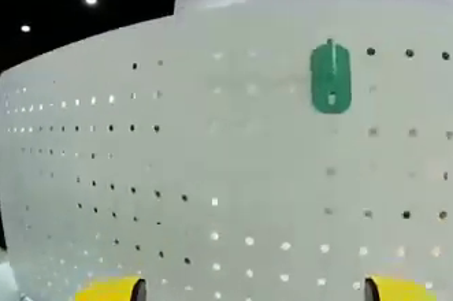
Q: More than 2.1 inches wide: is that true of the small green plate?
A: nope
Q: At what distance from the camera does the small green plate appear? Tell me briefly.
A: The small green plate has a depth from the camera of 6.9 inches.
